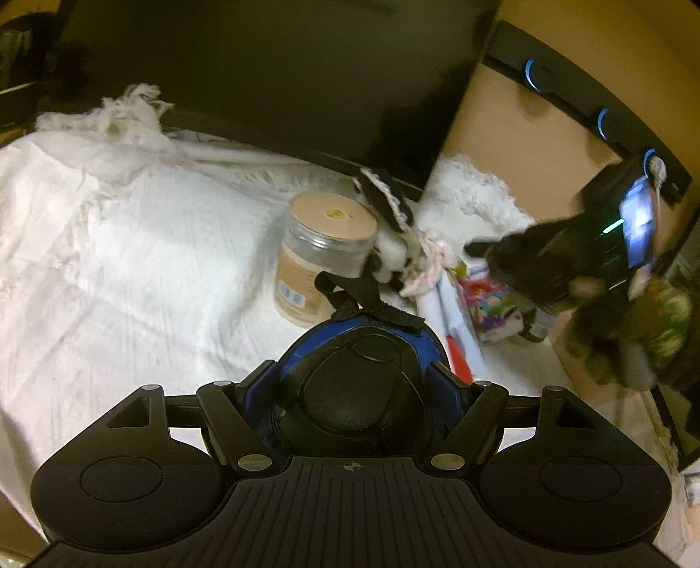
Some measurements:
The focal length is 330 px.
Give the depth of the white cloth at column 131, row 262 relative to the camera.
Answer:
Approximately 0.253 meters.
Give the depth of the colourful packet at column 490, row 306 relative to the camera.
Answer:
Approximately 0.360 meters.
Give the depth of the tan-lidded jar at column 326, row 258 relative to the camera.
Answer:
Approximately 0.242 meters.
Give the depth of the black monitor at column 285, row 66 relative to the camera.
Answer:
Approximately 0.322 meters.
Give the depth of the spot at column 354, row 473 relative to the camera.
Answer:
Approximately 0.057 meters.
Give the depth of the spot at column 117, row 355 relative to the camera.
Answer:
Approximately 0.200 meters.
